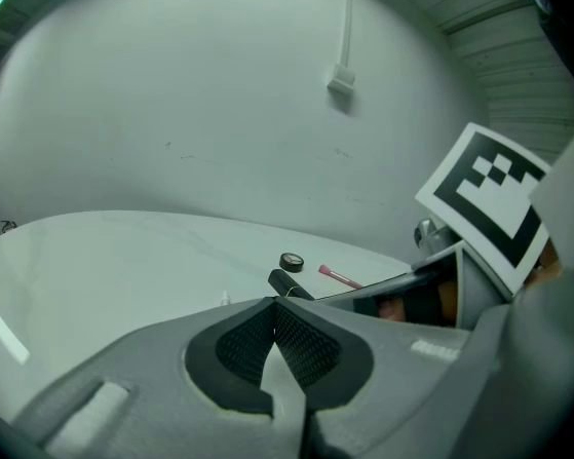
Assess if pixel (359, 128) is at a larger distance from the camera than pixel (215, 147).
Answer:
Yes
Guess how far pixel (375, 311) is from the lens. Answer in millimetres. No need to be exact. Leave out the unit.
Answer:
81
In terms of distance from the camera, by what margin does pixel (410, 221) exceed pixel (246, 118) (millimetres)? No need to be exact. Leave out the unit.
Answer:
302
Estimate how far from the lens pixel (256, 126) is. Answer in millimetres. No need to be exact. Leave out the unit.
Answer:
424
